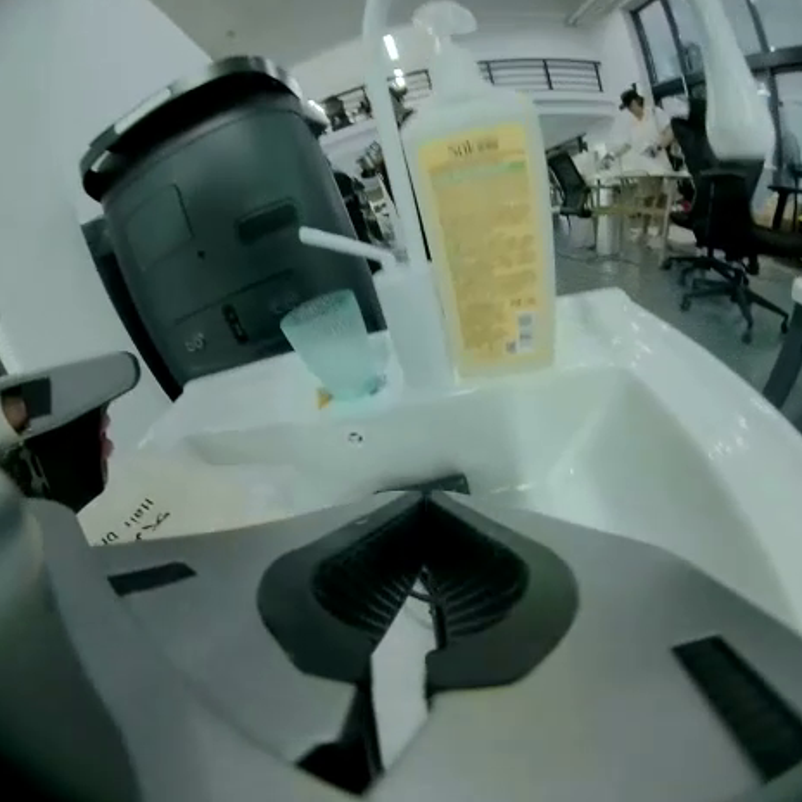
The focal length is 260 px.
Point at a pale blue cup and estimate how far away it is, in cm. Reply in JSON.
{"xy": [325, 330], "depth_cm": 22.8}
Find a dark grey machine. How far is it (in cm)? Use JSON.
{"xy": [199, 284], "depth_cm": 40.3}
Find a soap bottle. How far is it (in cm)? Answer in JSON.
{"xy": [472, 140], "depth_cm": 13.5}
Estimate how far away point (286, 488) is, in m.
0.283
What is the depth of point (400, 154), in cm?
15.7
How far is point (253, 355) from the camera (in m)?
0.496
